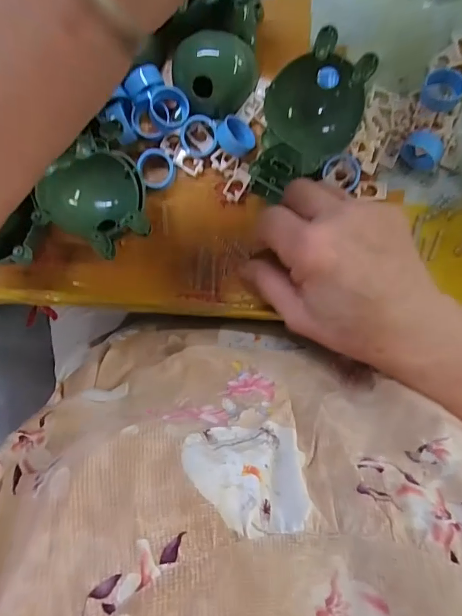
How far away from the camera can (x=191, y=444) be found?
182mm

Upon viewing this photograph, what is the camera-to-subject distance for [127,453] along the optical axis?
175 mm

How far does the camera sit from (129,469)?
6.54 inches

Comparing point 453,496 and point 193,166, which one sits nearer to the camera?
point 453,496

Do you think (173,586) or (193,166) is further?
(193,166)

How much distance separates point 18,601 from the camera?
12.9cm

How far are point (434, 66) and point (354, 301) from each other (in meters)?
0.191

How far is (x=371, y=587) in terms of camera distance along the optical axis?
0.494ft

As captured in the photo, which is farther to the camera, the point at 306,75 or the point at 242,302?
the point at 242,302

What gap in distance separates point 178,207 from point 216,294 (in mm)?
68

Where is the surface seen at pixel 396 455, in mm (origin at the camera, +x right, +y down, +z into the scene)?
(79, 70, 196)

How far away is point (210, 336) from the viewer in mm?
312

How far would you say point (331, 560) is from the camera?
15.9 centimetres

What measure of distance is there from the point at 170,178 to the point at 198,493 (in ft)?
0.694

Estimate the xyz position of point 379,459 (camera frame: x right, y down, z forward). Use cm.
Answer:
(6.9, 7.0, 19.1)

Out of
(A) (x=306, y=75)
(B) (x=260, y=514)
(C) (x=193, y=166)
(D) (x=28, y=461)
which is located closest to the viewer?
(B) (x=260, y=514)

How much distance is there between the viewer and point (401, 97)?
0.928ft

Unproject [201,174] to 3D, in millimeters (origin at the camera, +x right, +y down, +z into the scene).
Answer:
(-21, -96, 297)

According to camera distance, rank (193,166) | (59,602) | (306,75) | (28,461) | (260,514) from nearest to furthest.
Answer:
(59,602) < (260,514) < (28,461) < (306,75) < (193,166)

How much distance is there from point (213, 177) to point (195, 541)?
0.764 ft

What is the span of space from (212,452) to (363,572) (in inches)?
2.86

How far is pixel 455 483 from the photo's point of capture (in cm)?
17.4

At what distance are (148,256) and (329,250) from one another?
14.7 cm
